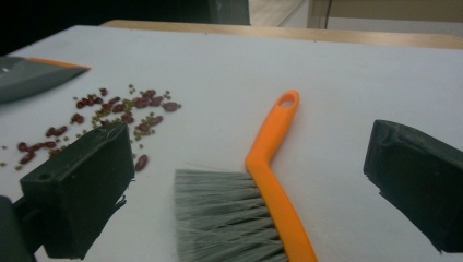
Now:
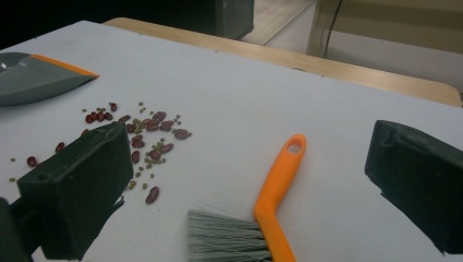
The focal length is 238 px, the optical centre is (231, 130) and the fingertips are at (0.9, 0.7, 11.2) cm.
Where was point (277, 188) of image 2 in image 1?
[270, 140]
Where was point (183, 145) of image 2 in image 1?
[173, 116]
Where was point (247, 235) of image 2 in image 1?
[238, 185]
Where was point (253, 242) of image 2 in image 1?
[245, 191]
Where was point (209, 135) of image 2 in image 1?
[199, 105]
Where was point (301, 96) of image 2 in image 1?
[294, 60]
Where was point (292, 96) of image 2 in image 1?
[283, 61]
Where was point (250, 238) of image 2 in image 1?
[241, 187]
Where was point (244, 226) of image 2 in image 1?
[234, 177]
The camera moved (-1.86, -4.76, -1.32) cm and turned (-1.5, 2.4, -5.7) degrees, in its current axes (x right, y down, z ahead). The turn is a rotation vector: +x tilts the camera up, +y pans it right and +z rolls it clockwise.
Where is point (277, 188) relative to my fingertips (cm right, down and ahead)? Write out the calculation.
Match in image 1: (270, 140)
Lens distortion: small
With the camera's turn undone = (270, 140) rotated by (1.5, -2.4, 5.7) degrees = (259, 137)
Parallax in y = 137 - 188 = -51 px
Pixels from centre = 137 - 130 = 7 px
Depth = (focal length * move down - pixels from centre * move ahead) / parallax = (238 * (-4.76) - 7 * (-1.32)) / (-51) = (-1132.88 - (-9.24)) / (-51) = -1123.64 / (-51) = 22.0 cm
Right of the camera = (x - centre x) * depth / focal length = (277 - 231) * 22.0 / 238 = 4.3 cm
Down from the camera = (y - centre y) * depth / focal length = (188 - 130) * 22.0 / 238 = 5.4 cm
Offset = (right, down, depth) - fingertips = (4.3, 5.4, 22.0) - (0.9, 0.7, 11.2) = (3.4, 4.7, 10.8) cm
If I closed now, would that point be between the fingertips? no
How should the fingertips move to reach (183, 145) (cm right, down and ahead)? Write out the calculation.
Match in image 1: (173, 116)
Lens distortion: small
With the camera's turn undone = (173, 116) rotated by (1.5, -2.4, 5.7) degrees = (164, 103)
Parallax in y = 103 - 145 = -42 px
Pixels from centre = 103 - 130 = -27 px
Depth = (focal length * move down - pixels from centre * move ahead) / parallax = (238 * (-4.76) - (-27) * (-1.32)) / (-42) = (-1132.88 - 35.64) / (-42) = -1168.52 / (-42) = 27.8 cm
Right of the camera = (x - centre x) * depth / focal length = (183 - 231) * 27.8 / 238 = -5.6 cm
Down from the camera = (y - centre y) * depth / focal length = (145 - 130) * 27.8 / 238 = 1.8 cm
Offset = (right, down, depth) - fingertips = (-5.6, 1.8, 27.8) - (0.9, 0.7, 11.2) = (-6.5, 1.1, 16.6) cm
If I closed now, would that point be between the fingertips? no
